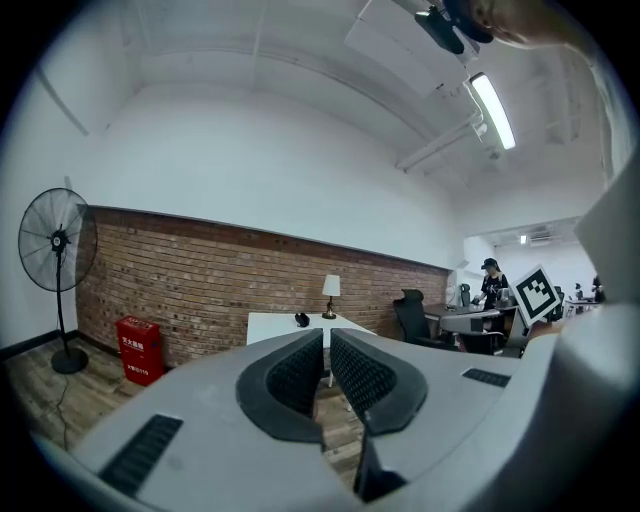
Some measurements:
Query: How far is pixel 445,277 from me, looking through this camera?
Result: approximately 250.9 centimeters
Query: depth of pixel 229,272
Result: approximately 113.1 centimeters
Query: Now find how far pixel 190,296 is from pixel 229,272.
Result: approximately 39.2 centimeters
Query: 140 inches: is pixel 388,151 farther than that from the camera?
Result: no
